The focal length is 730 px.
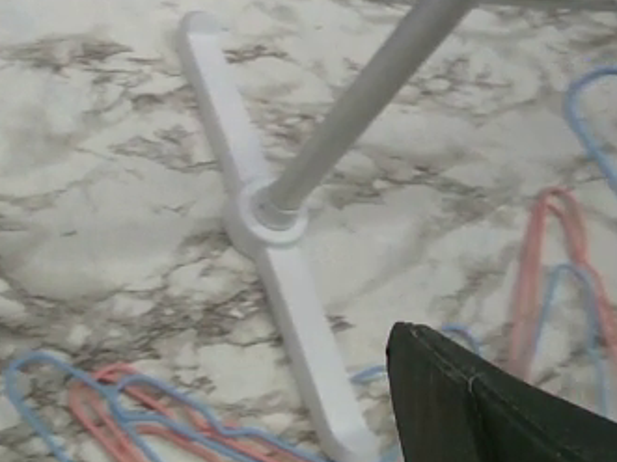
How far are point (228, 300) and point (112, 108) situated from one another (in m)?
0.17

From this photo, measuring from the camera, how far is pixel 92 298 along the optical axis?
46.5cm

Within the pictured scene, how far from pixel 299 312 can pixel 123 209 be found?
14.2 cm

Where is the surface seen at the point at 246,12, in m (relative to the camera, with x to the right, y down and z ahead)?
(-0.056, -0.195, 0.656)

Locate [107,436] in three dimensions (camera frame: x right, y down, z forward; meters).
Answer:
(-0.122, 0.125, 0.428)

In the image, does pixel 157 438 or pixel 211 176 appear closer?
pixel 157 438

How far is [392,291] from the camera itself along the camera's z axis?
1.902 feet

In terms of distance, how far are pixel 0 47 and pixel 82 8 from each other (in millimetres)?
82

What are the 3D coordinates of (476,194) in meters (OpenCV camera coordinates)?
(0.146, -0.032, 0.674)

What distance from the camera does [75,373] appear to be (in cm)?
42.8

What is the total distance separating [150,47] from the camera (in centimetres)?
58.8

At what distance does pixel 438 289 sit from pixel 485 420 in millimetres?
505

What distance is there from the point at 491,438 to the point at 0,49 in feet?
1.70

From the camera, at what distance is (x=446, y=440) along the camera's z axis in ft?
0.39

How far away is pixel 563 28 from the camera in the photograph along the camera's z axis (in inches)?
34.18

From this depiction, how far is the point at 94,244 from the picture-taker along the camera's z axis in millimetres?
483

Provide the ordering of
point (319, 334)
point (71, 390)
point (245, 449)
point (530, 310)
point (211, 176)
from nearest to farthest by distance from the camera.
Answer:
point (71, 390), point (245, 449), point (319, 334), point (211, 176), point (530, 310)

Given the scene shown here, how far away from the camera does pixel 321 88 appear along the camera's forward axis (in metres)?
0.65

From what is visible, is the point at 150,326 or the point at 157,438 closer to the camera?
the point at 157,438

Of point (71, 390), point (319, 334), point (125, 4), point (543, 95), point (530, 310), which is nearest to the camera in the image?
point (71, 390)

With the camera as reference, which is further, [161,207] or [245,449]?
[161,207]

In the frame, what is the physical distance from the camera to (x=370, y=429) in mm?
488

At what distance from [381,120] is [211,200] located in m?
0.20
